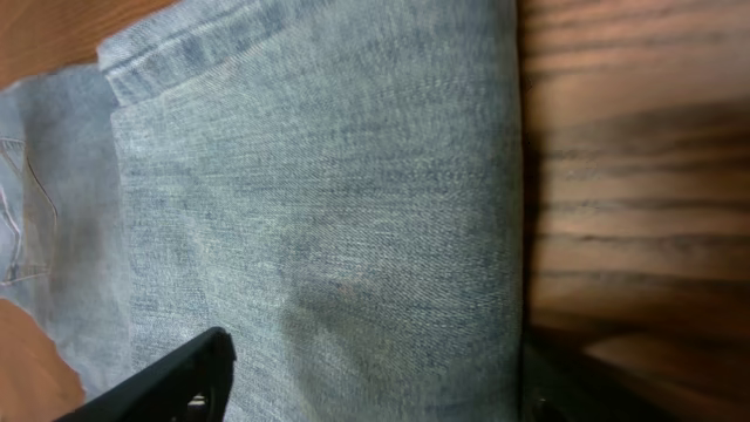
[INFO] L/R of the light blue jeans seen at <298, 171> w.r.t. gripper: left
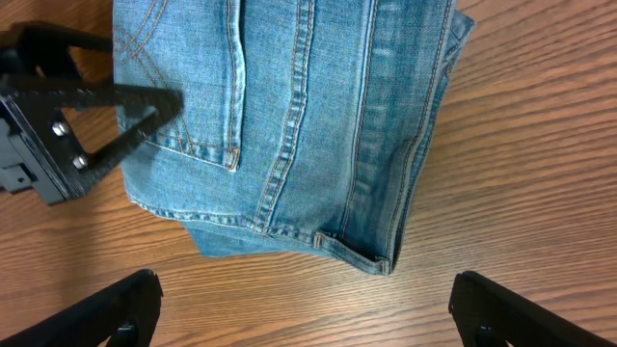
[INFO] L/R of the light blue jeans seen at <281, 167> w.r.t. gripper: left
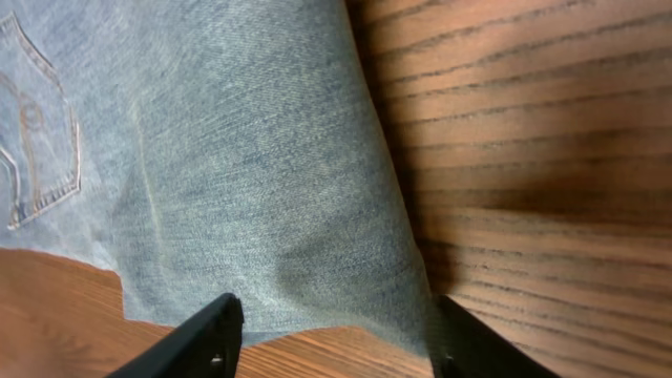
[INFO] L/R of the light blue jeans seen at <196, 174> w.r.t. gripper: left
